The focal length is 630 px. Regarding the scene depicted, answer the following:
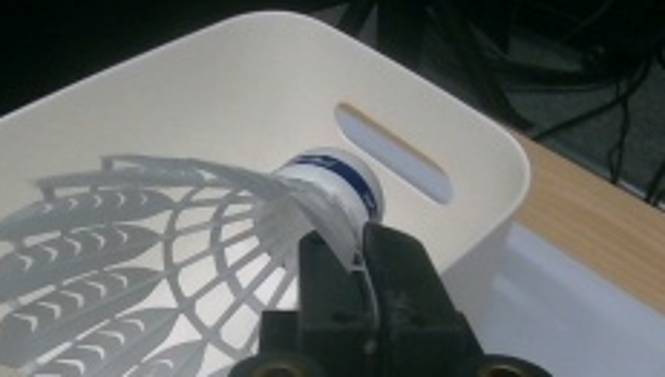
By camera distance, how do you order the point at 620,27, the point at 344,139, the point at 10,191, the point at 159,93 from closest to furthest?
the point at 10,191 → the point at 159,93 → the point at 344,139 → the point at 620,27

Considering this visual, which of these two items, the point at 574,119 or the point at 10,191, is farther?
the point at 574,119

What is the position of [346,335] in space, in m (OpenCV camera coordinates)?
(0.002, 0.019, 0.080)

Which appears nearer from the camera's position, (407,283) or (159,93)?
(407,283)

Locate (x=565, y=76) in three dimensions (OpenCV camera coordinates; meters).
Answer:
(0.560, -0.267, 1.578)

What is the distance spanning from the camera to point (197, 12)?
139.9cm

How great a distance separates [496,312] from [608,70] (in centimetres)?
140.8

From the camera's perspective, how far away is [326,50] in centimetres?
32.5

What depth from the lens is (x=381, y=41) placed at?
5.188ft

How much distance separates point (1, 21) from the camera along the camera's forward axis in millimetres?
1135

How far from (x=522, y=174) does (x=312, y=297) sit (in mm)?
171

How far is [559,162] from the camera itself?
49.4 cm

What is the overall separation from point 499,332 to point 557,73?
4.398 ft

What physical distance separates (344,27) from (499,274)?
1.186 m

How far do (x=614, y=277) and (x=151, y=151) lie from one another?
30.1 cm

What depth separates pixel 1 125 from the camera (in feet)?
0.879

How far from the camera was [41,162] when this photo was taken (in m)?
0.290

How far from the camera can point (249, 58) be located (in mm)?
340

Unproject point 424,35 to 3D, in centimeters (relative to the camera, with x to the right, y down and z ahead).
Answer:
(22.3, -37.1, 159.3)

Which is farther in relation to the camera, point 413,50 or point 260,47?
point 413,50

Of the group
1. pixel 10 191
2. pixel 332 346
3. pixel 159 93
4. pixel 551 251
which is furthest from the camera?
pixel 551 251

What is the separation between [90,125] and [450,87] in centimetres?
137.4

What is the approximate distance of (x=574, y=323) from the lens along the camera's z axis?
36.4cm
